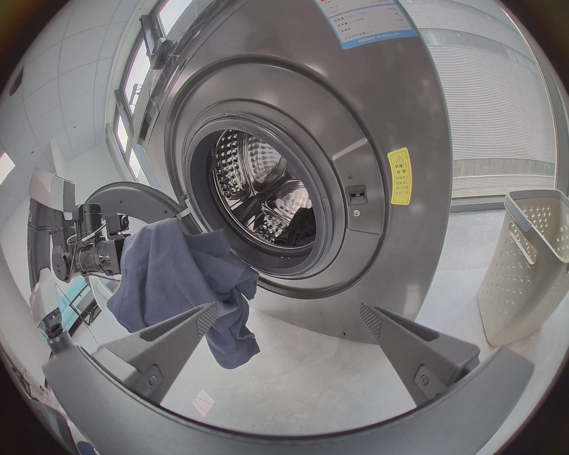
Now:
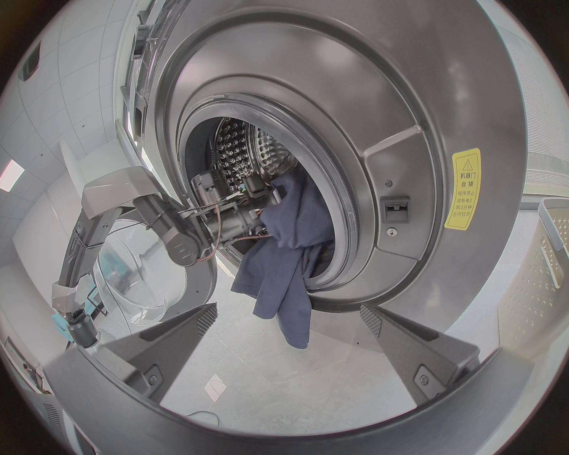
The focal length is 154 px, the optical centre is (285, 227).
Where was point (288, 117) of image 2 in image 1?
[281, 132]
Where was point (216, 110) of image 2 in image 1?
[226, 123]
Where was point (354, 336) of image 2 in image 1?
[340, 326]
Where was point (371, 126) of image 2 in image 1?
[335, 138]
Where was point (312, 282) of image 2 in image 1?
[299, 269]
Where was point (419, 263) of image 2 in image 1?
[381, 237]
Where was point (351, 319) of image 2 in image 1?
[336, 304]
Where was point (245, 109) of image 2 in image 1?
[250, 125]
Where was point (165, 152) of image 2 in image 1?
[169, 155]
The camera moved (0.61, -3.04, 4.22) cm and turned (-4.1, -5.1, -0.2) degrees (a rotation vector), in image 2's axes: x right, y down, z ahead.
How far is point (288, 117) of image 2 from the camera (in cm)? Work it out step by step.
Same point in image 1: (281, 132)
Lens distortion: too large to triangulate
Depth by eye ≈ 9.7 cm
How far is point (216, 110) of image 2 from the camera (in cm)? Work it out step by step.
Same point in image 1: (226, 123)
Lens distortion: too large to triangulate
Depth by eye ≈ 11.8 cm
